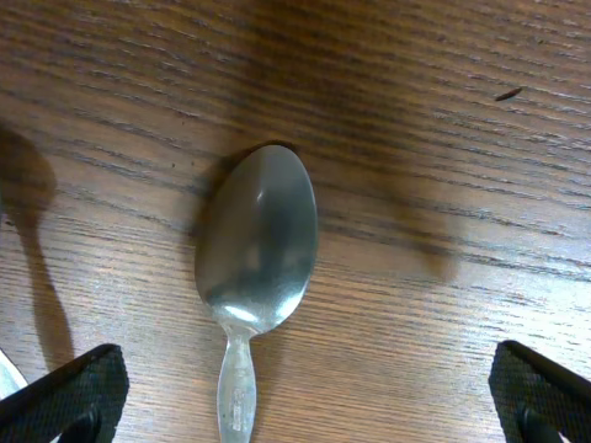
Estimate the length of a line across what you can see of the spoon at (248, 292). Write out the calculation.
Physical span ≈ 2.5 cm
Edges: (196, 277), (295, 307)
Apparent span = √((295 - 196)² + (307 - 277)²) = 103 px
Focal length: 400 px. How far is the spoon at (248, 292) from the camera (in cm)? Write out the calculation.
Depth = focal length × physical span / apparent span = 400 × 2.5 / 103 = 9.7 cm
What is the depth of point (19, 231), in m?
0.104
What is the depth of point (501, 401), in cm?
9.1
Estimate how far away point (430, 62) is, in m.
0.082
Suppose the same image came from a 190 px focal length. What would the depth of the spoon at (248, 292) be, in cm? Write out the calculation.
Depth = focal length × physical span / apparent span = 190 × 2.5 / 103 = 4.6 cm
